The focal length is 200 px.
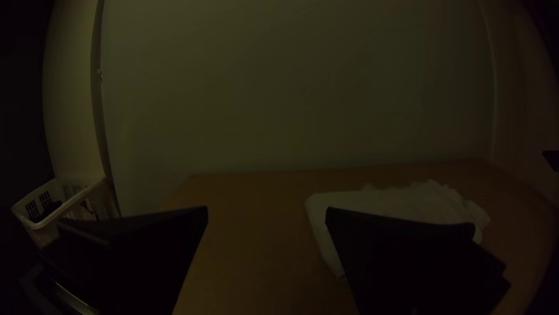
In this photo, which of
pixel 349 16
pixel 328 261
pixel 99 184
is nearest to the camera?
pixel 328 261

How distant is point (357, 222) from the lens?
0.073 meters

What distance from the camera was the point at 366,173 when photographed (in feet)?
1.539

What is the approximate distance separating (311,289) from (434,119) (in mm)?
729

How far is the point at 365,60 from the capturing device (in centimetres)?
48.4

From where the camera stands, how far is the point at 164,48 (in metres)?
0.455

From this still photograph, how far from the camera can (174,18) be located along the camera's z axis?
42.1 cm

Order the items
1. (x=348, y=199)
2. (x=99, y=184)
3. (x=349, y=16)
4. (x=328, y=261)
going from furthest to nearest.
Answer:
(x=99, y=184) → (x=349, y=16) → (x=348, y=199) → (x=328, y=261)

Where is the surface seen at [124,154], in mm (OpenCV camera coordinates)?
(-488, -17, 569)

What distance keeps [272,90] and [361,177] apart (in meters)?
0.320

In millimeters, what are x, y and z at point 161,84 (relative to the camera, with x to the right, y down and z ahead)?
(-305, -217, 495)

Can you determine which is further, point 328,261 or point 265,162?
point 265,162

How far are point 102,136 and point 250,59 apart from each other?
1.911 feet

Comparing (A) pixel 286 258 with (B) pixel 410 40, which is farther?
(B) pixel 410 40

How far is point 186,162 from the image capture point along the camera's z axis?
58.2 centimetres

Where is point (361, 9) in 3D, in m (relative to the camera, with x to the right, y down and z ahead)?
(0.281, -0.450, 0.423)

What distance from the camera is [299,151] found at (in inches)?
22.64

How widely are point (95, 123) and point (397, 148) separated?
3.511 feet

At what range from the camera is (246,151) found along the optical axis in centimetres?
57.3

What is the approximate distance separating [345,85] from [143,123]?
2.009 ft

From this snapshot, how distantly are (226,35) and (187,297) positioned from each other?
56.1 centimetres

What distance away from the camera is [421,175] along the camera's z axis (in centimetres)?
41.8

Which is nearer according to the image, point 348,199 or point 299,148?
point 348,199
